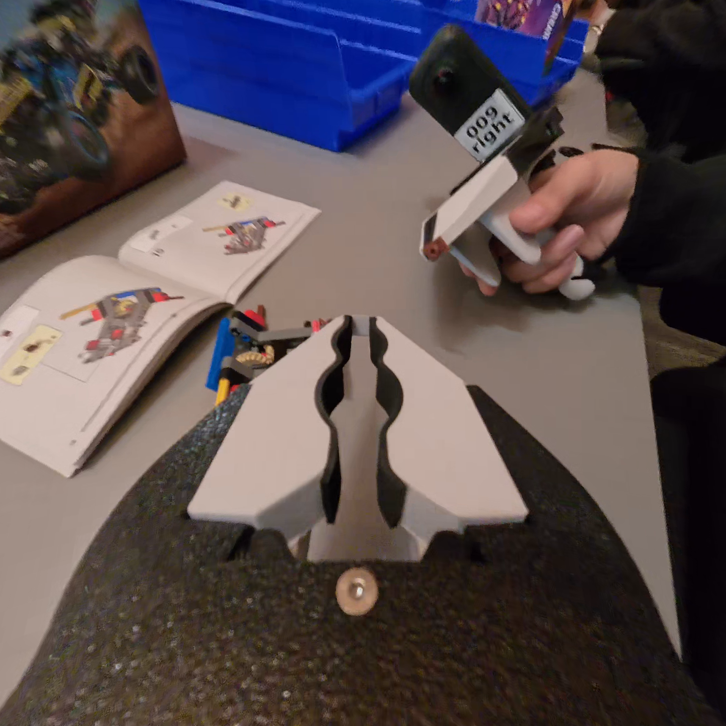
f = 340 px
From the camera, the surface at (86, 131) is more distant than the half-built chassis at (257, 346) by 44 millimeters.
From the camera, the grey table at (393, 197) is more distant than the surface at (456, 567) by 286 millimeters.
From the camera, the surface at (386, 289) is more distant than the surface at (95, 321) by 65 millimeters.
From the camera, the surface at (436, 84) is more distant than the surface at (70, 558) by 84 millimeters.
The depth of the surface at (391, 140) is 413 millimeters.
